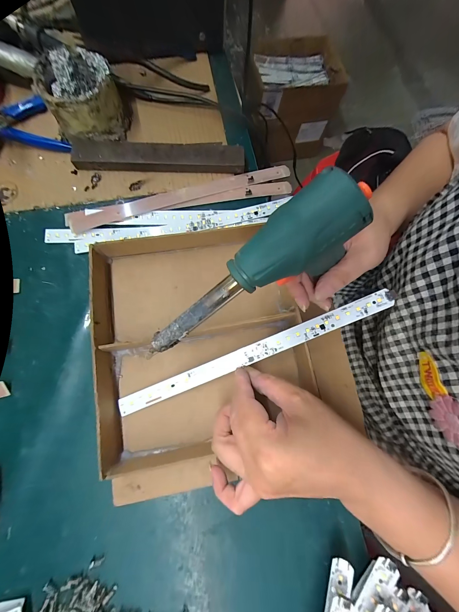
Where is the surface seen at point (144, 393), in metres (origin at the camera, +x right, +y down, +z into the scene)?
(-0.087, 0.088, 0.245)

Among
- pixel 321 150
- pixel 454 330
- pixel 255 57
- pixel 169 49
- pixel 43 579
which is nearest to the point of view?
pixel 454 330

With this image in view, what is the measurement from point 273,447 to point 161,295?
0.627ft

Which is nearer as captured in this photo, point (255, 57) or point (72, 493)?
point (72, 493)

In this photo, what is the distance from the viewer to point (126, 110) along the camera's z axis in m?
0.310

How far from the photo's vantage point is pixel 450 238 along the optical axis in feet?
0.599

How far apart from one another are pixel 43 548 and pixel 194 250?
0.316m

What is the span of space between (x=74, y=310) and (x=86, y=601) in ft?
0.857

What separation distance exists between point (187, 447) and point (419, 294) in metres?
0.253

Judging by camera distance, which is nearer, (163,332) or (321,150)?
(163,332)

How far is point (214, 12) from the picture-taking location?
45.5 cm

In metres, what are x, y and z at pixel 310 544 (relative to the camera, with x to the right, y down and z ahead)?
(0.077, 0.227, 0.231)

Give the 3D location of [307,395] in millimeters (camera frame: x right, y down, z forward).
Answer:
(63, 72, 194)

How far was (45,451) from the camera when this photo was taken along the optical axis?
23.8cm

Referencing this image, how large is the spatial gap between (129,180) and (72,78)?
0.339 ft

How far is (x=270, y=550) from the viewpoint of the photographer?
0.229 metres

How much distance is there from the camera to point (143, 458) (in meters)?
0.228

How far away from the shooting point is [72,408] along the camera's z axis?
0.809ft

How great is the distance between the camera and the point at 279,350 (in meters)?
0.237

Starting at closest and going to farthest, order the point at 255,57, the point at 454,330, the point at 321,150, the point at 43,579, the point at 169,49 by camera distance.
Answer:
1. the point at 454,330
2. the point at 43,579
3. the point at 169,49
4. the point at 255,57
5. the point at 321,150

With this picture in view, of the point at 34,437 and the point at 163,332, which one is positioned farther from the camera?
the point at 34,437

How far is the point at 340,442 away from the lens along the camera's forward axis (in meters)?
0.170

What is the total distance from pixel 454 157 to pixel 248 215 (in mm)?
232
